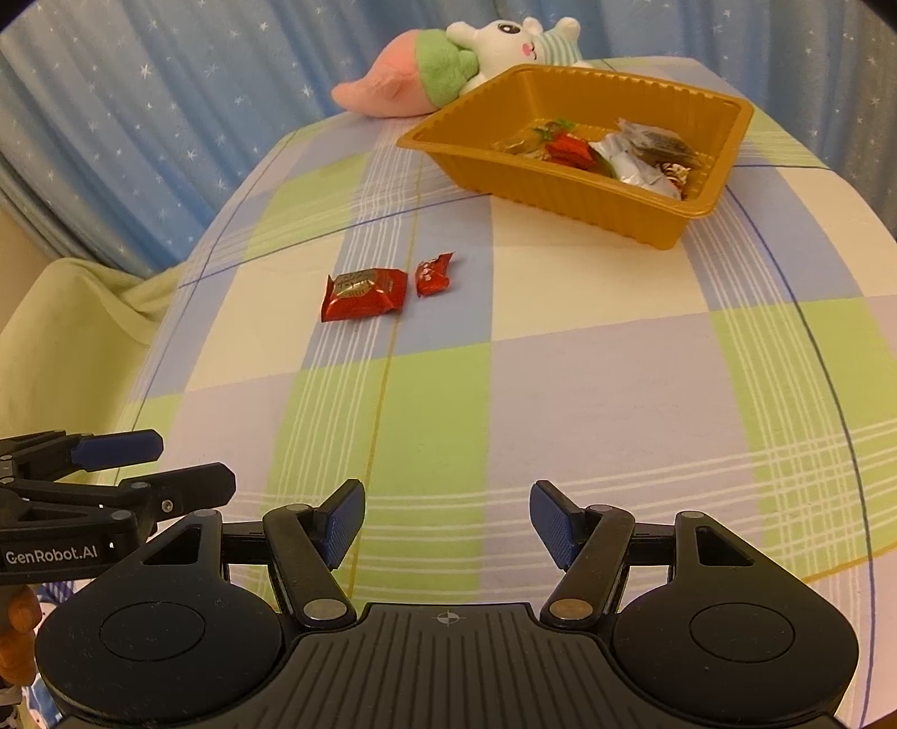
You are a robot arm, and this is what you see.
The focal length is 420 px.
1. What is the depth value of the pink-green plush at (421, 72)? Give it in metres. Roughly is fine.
0.43 metres
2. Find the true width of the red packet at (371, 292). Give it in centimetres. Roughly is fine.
4 centimetres
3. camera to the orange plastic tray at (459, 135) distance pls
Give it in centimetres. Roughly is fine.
36 centimetres
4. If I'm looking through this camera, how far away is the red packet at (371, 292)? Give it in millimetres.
298 millimetres
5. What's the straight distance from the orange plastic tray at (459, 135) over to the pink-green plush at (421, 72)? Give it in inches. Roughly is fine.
7 inches
